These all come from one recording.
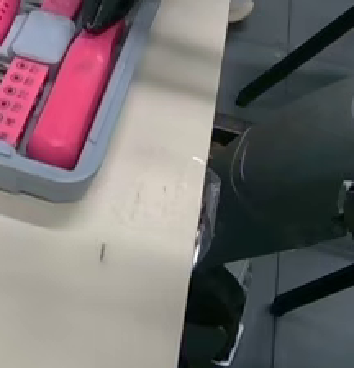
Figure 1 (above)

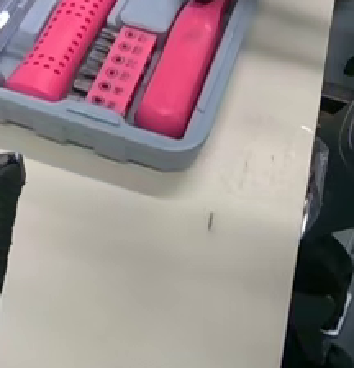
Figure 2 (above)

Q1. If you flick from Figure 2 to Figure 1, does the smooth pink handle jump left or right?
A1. Left.

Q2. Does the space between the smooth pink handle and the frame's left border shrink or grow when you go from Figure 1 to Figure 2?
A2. Grow.

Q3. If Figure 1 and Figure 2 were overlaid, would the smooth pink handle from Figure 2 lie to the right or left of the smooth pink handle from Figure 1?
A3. Right.

